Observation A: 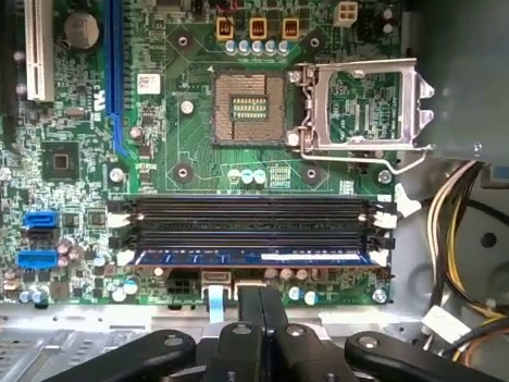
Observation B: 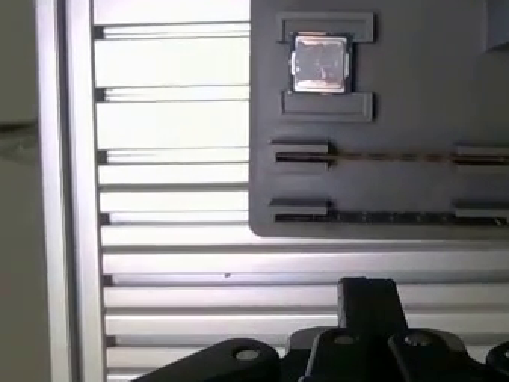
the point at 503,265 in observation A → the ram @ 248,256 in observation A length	16 cm
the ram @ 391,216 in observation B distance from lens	36 cm
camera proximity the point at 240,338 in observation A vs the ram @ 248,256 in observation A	The point at 240,338 in observation A
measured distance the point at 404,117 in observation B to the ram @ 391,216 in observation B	6 cm
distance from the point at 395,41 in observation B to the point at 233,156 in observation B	12 cm
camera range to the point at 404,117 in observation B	35 cm
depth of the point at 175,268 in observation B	40 cm
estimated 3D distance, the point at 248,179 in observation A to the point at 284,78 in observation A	6 cm
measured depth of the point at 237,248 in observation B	39 cm
